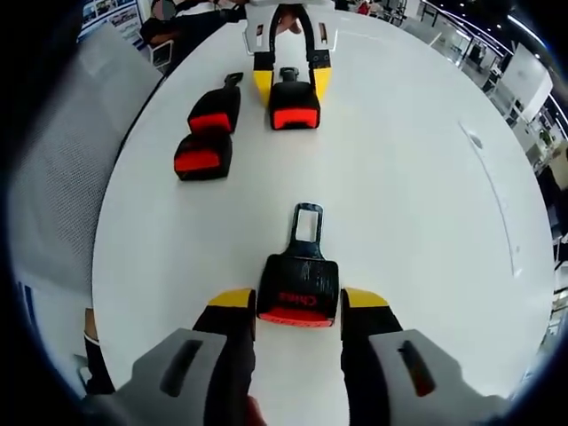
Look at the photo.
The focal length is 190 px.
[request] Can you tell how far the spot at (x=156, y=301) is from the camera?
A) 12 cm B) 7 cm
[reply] A)
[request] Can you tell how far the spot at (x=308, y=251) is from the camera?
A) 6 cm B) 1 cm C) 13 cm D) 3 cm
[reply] C)
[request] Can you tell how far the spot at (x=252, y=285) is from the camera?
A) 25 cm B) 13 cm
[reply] B)
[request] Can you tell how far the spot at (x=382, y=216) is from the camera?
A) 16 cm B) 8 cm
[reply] A)
